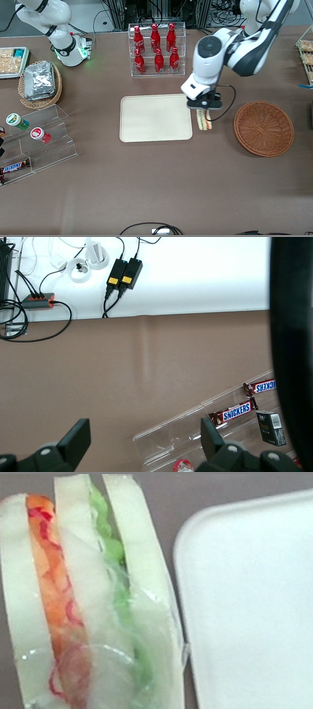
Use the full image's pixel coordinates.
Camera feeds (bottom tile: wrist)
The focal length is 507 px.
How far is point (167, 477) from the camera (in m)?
0.361
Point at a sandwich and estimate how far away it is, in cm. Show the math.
Pixel: (91, 649)
Edges: (24, 706), (182, 674)
Size in pixels = √((182 − 24)² + (706 − 674)²) = 161 px
Actual size ≈ 3.9 cm
Depth = focal length × actual size / size in pixels = 507 × 3.9 / 161 = 12.3 cm
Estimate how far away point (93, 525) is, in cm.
13.6
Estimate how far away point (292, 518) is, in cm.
35.3
